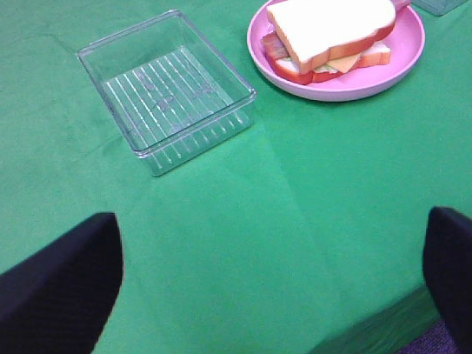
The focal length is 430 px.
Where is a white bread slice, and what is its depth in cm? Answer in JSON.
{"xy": [331, 23], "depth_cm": 49.7}
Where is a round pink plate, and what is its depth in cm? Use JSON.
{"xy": [362, 83], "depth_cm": 49.7}
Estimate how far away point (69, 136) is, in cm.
48.2
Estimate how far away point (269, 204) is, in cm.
40.7
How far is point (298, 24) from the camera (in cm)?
50.0
